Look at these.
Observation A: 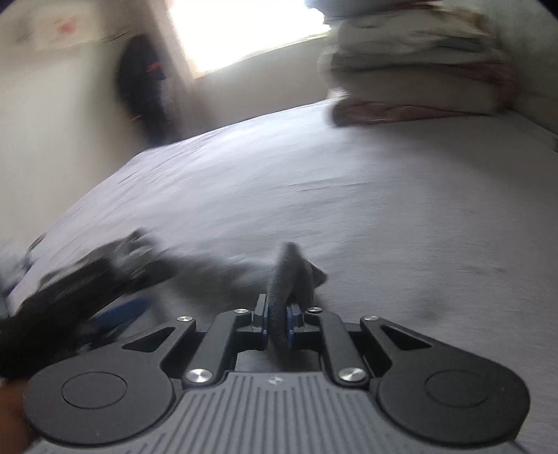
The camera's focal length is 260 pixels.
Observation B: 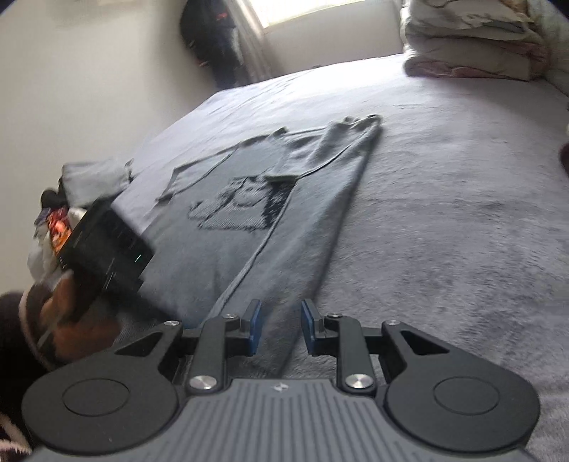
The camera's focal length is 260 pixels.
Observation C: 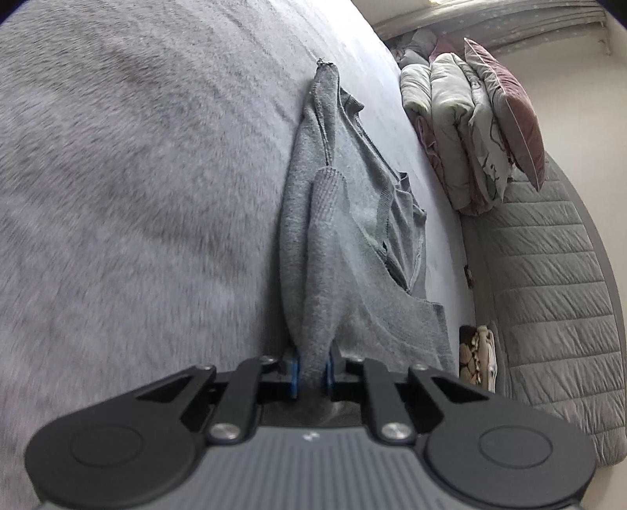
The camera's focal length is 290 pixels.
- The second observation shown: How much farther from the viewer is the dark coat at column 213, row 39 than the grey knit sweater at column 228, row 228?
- 153.2 cm
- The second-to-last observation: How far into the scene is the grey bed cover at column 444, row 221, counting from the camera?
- 23.0 cm
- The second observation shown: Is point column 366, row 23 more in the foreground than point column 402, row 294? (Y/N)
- N
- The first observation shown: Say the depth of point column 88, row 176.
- 173.4 cm
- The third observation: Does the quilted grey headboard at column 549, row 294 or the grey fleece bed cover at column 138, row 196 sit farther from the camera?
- the quilted grey headboard
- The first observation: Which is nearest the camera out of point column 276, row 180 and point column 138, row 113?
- point column 276, row 180
